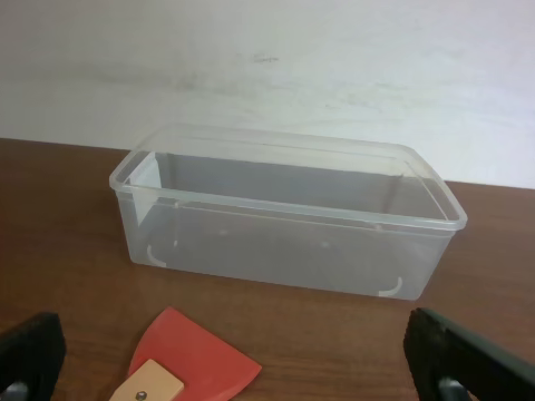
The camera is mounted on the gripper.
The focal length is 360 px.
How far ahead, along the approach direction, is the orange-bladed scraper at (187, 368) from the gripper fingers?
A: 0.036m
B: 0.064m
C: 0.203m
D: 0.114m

D

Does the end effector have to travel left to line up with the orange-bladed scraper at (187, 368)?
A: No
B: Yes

B

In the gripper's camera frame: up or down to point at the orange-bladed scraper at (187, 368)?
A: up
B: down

B

